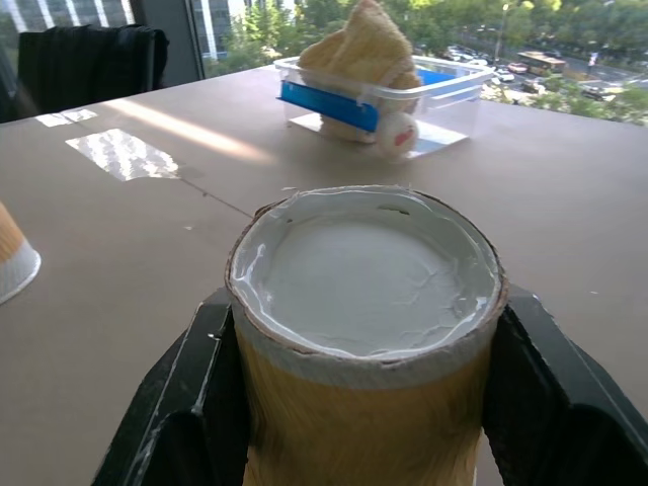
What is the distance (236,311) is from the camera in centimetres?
6.9

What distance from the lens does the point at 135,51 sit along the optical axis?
0.870 m

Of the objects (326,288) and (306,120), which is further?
(306,120)

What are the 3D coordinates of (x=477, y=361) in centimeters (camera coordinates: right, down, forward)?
(2.6, 2.0, 6.6)

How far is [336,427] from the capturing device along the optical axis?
0.206 ft

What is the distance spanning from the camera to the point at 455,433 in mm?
70

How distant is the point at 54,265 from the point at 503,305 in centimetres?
28.5

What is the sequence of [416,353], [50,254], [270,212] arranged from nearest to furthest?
[416,353] → [270,212] → [50,254]

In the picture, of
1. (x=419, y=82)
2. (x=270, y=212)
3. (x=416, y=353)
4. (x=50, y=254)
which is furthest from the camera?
(x=419, y=82)

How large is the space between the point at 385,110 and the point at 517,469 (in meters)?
0.353

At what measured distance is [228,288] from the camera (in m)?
0.070

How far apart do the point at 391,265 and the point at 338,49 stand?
392 mm

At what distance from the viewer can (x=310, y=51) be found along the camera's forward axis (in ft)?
1.417

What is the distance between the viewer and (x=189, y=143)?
17.79 inches

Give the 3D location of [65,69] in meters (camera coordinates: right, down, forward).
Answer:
(-0.572, -0.394, 0.892)

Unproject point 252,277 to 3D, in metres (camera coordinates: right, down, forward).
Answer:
(-0.012, 0.006, 0.074)

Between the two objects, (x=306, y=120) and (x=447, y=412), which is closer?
(x=447, y=412)

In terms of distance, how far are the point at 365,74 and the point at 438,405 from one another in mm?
382

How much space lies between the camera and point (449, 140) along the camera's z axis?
0.412 m

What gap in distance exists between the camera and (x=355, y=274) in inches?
3.00

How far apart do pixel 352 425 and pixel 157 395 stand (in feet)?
0.099
